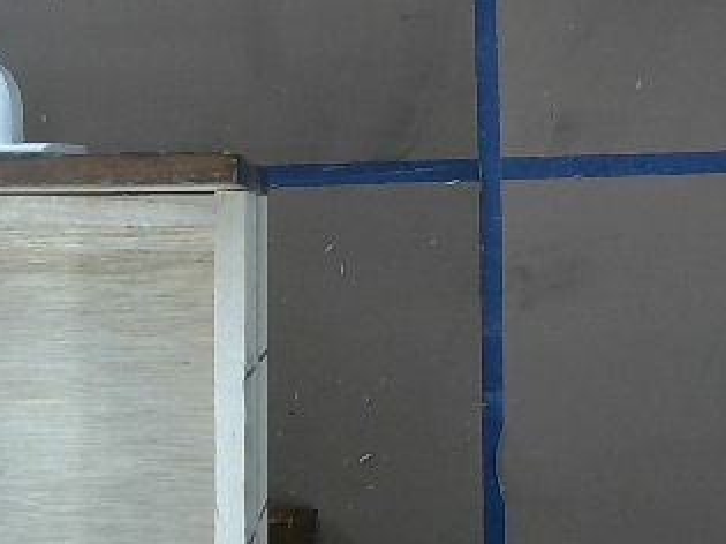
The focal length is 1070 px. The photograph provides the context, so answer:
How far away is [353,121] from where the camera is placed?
1.545 ft

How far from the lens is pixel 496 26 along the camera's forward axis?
46.4cm

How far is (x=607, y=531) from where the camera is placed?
497 millimetres

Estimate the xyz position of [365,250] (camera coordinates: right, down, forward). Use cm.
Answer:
(0.1, -1.0, 47.9)

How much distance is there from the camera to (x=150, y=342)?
362 millimetres

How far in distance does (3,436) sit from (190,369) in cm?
6.7

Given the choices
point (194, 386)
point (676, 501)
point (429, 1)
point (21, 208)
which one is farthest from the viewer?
point (676, 501)

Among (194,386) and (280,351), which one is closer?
(194,386)

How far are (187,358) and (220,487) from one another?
0.055 m

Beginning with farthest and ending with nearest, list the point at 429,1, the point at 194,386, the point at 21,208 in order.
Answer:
the point at 429,1, the point at 194,386, the point at 21,208

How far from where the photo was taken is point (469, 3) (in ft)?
1.518

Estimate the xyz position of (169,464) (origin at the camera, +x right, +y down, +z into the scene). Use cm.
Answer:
(-6.5, 6.5, 36.5)

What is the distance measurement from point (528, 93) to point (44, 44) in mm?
215

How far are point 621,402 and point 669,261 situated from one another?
67 millimetres

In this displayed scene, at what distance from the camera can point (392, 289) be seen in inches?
18.96

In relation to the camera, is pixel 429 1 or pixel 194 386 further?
pixel 429 1

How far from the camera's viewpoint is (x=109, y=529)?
366mm

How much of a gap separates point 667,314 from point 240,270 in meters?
0.238

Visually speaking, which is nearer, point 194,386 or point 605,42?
point 194,386

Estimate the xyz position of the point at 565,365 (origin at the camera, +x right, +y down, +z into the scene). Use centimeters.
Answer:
(9.1, 4.2, 48.5)

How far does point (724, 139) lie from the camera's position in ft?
1.541

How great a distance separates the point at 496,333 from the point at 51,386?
205mm

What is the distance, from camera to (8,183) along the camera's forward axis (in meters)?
0.304
